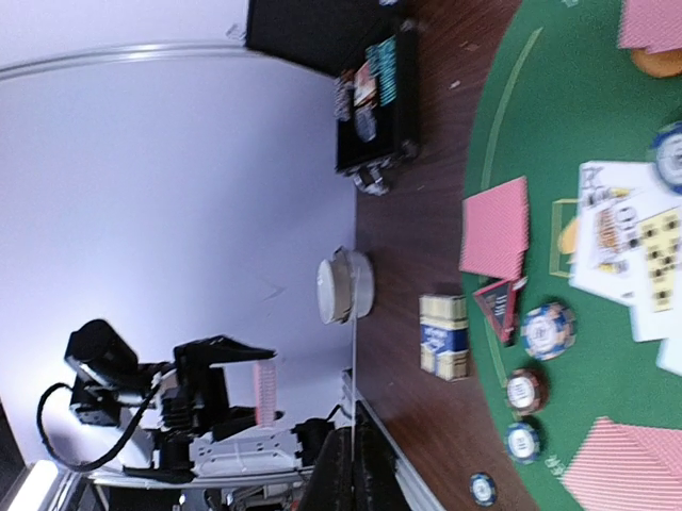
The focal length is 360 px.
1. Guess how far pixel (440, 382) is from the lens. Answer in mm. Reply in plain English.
From where the picture was taken, pixel (440, 382) is about 413 millimetres away.
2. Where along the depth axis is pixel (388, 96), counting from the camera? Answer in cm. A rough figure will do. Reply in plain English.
In this image, the depth of pixel (388, 96) is roughly 46 centimetres.
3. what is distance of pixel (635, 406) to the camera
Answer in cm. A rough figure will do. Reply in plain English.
The range from the camera to pixel (635, 406) is 16 centimetres.
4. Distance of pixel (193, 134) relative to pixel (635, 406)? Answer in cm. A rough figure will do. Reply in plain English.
A straight line from pixel (635, 406) to pixel (193, 134) would be 78 centimetres long.
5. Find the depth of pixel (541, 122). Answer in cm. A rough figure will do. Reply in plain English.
From the viewpoint of this photo, pixel (541, 122) is 25 centimetres away.
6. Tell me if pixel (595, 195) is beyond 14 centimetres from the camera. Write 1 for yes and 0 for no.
1
